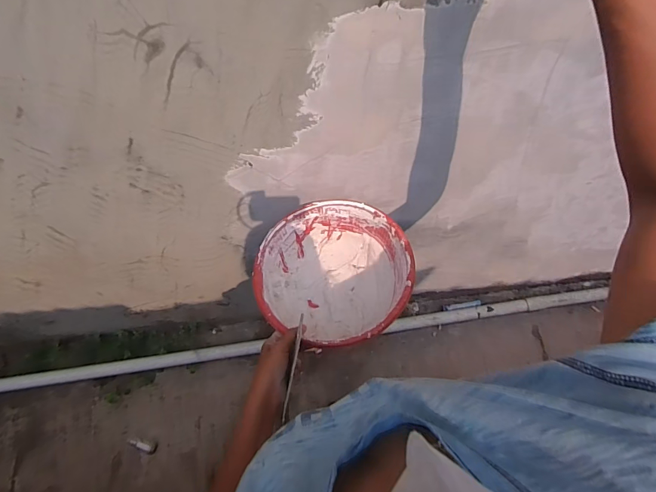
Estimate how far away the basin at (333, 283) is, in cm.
68.0
